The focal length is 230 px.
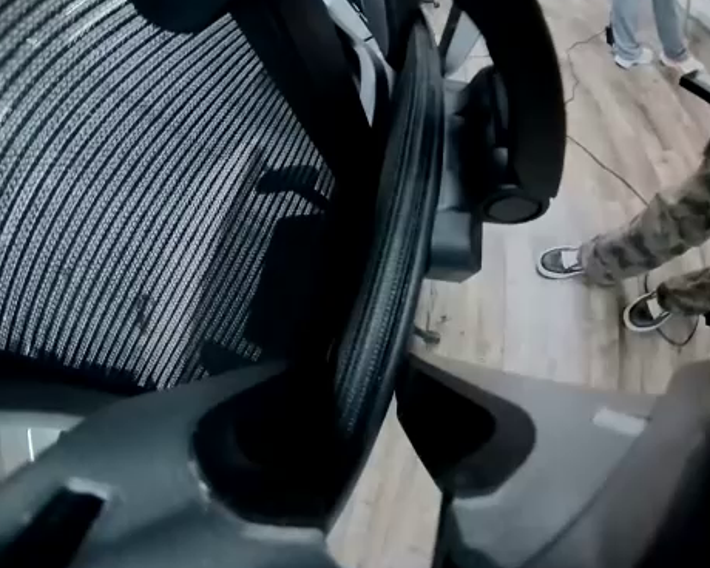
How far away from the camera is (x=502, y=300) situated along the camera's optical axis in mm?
782

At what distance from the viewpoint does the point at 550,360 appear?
648 mm

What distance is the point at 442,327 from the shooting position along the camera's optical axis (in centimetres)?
89.7

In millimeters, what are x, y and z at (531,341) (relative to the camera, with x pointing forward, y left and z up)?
(696, -603, -221)

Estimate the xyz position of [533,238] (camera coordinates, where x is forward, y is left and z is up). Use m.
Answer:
(0.745, -0.679, 0.151)

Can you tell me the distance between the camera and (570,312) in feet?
2.08

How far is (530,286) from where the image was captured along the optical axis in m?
0.73

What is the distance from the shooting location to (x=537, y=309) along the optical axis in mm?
704

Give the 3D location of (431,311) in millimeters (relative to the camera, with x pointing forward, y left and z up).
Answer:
(938, -311, -116)

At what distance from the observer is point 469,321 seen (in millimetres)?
839

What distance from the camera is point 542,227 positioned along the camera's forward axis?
28.64 inches

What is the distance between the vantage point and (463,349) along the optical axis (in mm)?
831

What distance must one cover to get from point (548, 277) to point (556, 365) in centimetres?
30.5

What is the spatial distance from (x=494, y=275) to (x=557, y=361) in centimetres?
38.2
